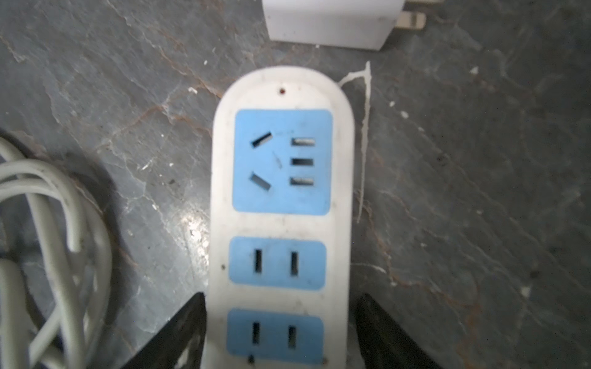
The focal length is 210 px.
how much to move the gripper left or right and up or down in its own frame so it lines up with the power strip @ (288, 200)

The gripper should go 0.1 inches to the right and 1.9 inches up.

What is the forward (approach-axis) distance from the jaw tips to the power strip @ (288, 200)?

About 0.2 inches, forward only.

